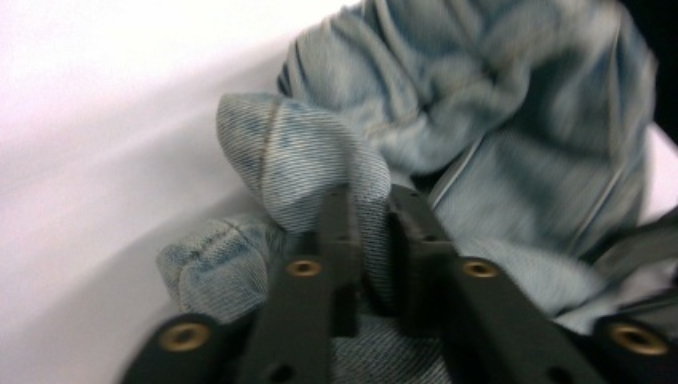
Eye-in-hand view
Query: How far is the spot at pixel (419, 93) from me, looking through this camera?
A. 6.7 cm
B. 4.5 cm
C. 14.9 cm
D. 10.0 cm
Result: C
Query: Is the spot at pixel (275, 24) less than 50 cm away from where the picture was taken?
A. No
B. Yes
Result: B
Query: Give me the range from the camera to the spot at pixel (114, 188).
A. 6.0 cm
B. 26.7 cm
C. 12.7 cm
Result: C
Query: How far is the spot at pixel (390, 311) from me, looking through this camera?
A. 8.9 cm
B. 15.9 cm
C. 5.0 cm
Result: A
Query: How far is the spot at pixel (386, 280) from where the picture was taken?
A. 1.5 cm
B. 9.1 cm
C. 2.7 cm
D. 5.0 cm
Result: B
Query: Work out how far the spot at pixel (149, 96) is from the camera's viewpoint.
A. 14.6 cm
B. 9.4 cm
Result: A
